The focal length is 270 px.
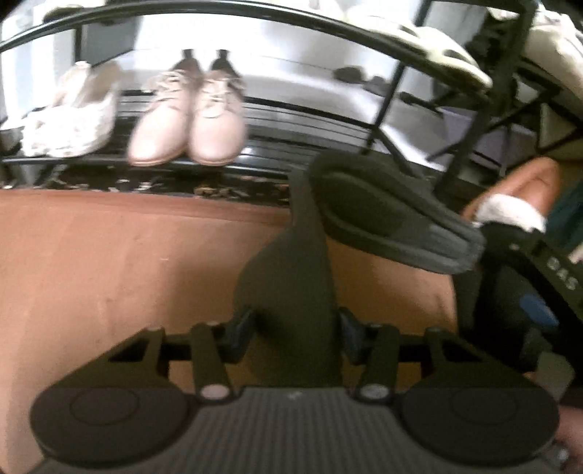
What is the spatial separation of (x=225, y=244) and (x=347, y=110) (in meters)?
0.73

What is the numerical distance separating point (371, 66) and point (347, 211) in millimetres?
1515

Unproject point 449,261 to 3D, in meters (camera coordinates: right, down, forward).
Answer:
(0.230, 0.019, 0.350)

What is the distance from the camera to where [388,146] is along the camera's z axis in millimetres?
532

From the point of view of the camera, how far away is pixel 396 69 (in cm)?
48.9

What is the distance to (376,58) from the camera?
4.219ft

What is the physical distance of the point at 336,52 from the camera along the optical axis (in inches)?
50.21

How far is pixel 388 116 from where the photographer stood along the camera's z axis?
0.92 meters

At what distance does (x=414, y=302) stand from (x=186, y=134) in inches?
14.62

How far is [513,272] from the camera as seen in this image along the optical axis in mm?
314

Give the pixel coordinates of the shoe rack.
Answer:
(328, 120)

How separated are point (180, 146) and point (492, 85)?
43.7 centimetres

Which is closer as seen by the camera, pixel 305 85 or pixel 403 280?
pixel 403 280

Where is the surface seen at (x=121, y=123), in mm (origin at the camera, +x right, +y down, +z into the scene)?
(-365, -266, 444)

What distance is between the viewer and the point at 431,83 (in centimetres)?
132.6

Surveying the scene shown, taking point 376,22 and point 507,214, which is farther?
point 507,214

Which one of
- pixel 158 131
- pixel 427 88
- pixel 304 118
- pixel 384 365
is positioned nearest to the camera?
pixel 384 365

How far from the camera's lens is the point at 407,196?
0.979 feet

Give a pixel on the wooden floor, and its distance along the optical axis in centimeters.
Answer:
[109, 274], 24.1 centimeters

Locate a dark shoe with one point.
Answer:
(292,270)
